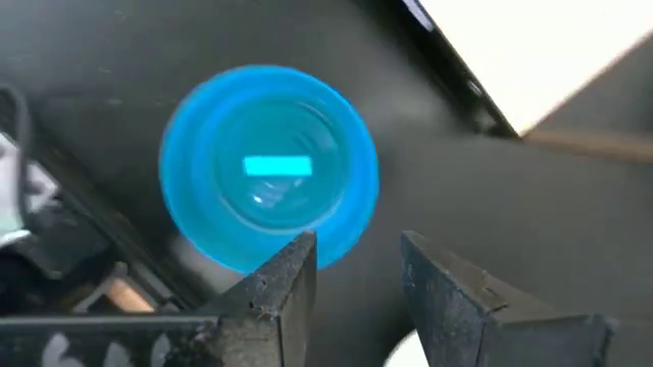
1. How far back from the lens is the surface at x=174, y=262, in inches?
9.7
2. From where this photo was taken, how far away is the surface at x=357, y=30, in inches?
8.3
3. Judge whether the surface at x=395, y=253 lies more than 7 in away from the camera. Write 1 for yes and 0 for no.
1
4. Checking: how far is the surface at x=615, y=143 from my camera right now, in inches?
9.0
